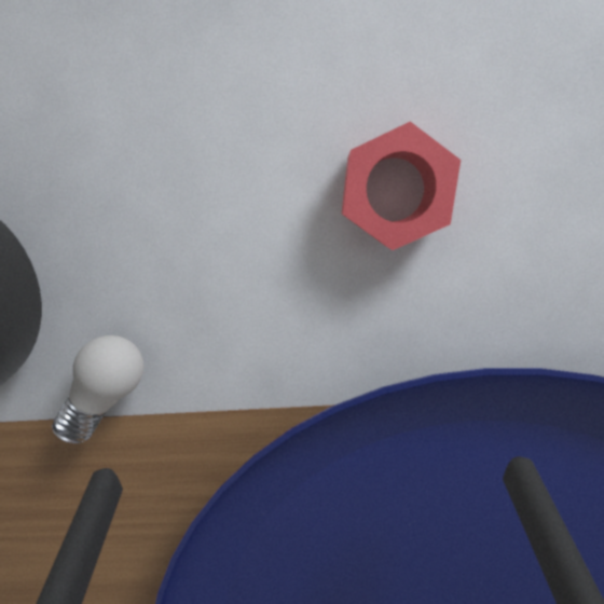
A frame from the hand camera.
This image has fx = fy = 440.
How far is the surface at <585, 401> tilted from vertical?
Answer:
65 degrees
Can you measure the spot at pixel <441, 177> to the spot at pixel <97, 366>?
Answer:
12.1 cm
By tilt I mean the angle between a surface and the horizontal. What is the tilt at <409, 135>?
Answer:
0 degrees
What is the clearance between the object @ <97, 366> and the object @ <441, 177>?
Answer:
8.3 cm
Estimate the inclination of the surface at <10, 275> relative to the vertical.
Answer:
9 degrees
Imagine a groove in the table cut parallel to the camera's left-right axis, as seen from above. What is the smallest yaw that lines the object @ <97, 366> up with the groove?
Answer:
56 degrees
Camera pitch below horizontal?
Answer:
78 degrees
